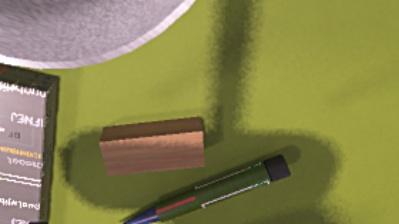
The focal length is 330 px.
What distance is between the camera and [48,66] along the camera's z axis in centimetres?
13.8

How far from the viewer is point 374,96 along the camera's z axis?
0.684ft

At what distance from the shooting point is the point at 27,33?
0.144m

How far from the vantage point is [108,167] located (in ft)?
0.626

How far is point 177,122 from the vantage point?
0.198 m

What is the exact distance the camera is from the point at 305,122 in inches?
8.33

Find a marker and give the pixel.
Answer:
[213,191]

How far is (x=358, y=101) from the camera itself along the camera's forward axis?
0.209 metres

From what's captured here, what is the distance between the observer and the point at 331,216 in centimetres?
25.0

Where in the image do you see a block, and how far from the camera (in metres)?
(153, 146), 0.187 metres

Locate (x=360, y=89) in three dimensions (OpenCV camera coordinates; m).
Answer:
(0.090, -0.011, 0.205)
